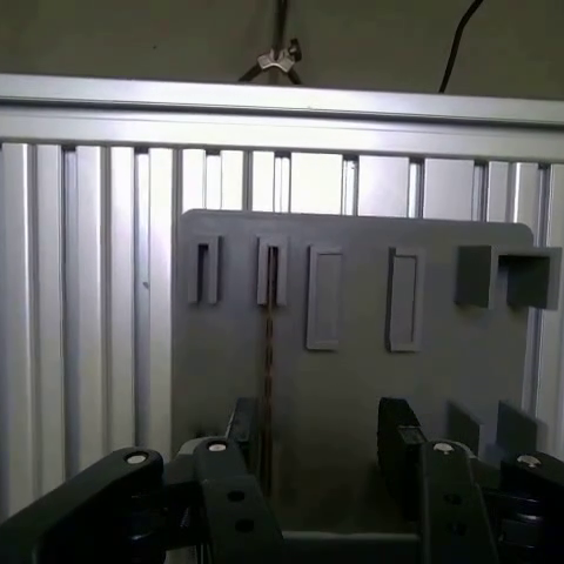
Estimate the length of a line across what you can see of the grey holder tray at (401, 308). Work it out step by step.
Actual span ≈ 20.6 cm
Opposite edges: (174, 367), (521, 381)
Apparent span = √((521 - 174)² + (381 - 367)²) = 347 px
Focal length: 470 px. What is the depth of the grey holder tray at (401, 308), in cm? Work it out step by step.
Distance from the camera = focal length · actual span / apparent span = 470 · 20.6 / 347 = 27.9 cm
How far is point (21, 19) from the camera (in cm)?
96.6
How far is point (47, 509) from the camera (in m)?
0.08
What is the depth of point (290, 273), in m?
0.26
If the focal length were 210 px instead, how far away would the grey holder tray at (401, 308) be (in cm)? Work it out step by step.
Distance from the camera = focal length · actual span / apparent span = 210 · 20.6 / 347 = 12.5 cm
